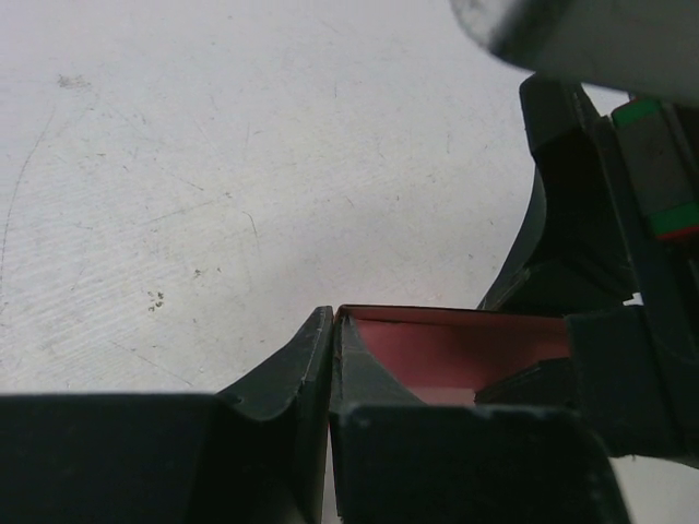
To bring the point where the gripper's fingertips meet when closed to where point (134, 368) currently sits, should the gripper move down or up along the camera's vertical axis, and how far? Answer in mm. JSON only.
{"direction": "down", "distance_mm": 33}

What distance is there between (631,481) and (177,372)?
0.26 m

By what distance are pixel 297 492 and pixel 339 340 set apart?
1.85 inches

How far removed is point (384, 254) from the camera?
277 mm

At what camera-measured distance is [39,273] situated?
22.1cm

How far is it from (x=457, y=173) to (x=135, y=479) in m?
0.33

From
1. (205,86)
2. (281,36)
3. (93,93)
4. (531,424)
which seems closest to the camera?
(531,424)

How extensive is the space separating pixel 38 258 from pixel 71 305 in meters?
0.03

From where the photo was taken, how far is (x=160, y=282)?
234 millimetres

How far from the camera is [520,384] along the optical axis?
0.482ft

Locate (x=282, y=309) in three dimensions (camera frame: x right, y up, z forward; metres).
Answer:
(-0.037, -0.024, 0.243)

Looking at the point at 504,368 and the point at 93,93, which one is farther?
the point at 93,93

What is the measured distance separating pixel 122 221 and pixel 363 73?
225 mm

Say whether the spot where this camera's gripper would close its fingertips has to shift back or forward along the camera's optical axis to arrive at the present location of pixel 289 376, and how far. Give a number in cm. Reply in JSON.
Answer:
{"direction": "back", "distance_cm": 6.4}

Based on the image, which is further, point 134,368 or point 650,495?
point 650,495

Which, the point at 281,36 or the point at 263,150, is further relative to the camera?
the point at 281,36

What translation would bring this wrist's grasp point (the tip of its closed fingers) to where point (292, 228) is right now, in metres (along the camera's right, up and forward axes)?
(-0.030, 0.041, 0.121)

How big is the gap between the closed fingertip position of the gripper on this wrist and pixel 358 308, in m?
0.01

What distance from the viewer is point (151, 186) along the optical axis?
0.26 meters

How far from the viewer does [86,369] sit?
0.21 m

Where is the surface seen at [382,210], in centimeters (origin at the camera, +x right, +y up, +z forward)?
(2.4, 3.9, 29.4)

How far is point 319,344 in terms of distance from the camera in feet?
0.34

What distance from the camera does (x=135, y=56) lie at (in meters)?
0.31

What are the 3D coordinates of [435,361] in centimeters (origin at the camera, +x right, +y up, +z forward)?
(3.0, -3.2, 14.6)

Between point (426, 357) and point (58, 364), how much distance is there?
0.578 ft

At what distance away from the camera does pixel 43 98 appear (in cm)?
27.1

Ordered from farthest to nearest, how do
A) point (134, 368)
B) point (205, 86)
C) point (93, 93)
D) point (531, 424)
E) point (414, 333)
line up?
1. point (205, 86)
2. point (93, 93)
3. point (134, 368)
4. point (414, 333)
5. point (531, 424)
